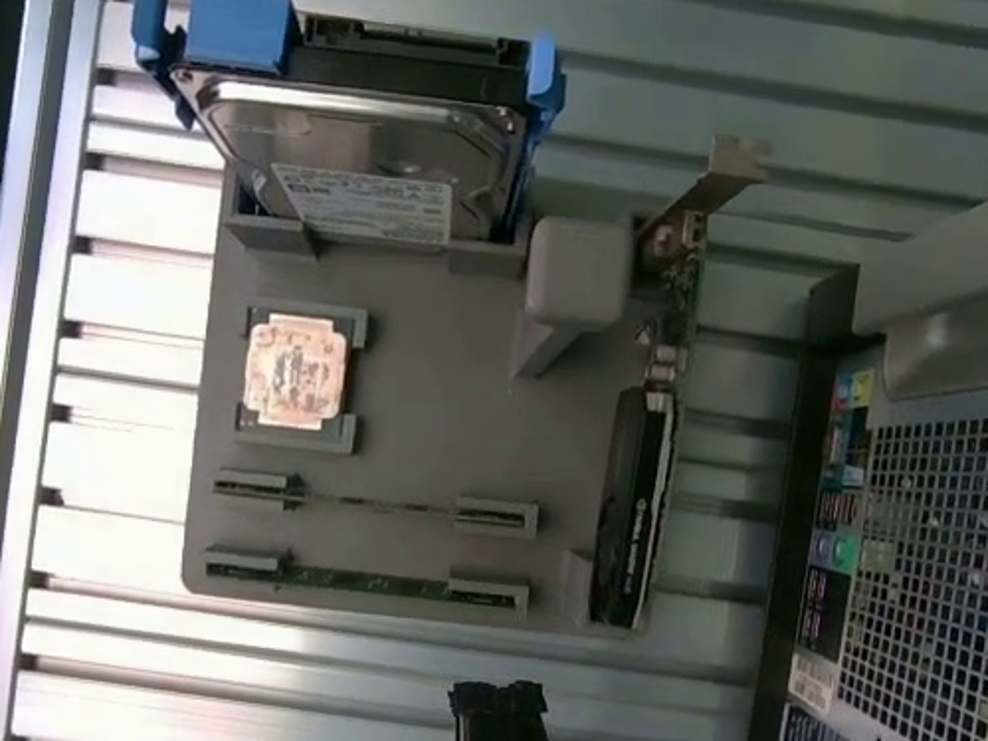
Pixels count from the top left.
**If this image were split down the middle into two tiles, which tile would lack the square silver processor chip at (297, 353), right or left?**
right

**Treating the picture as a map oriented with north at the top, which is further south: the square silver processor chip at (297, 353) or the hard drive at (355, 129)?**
the square silver processor chip

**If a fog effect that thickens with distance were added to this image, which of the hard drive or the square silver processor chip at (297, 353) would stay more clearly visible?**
the hard drive

